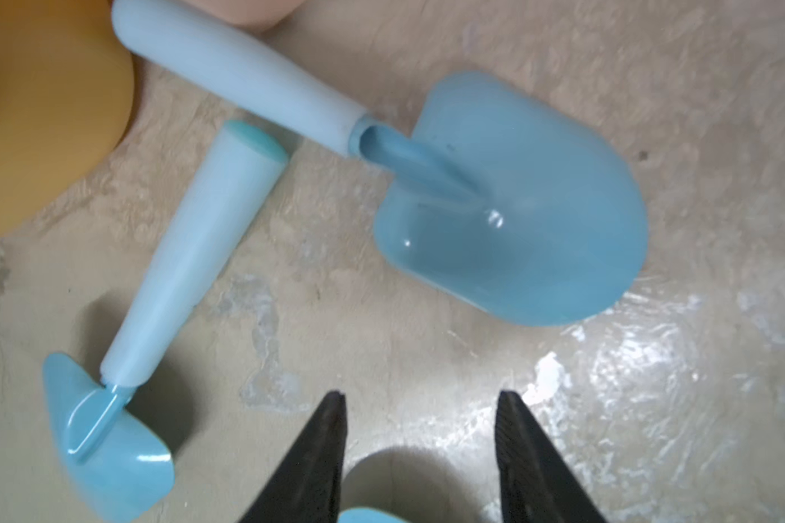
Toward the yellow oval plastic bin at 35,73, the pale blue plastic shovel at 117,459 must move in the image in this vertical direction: up.
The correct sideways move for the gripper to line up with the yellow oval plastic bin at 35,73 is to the left.
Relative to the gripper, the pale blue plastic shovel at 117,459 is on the left.
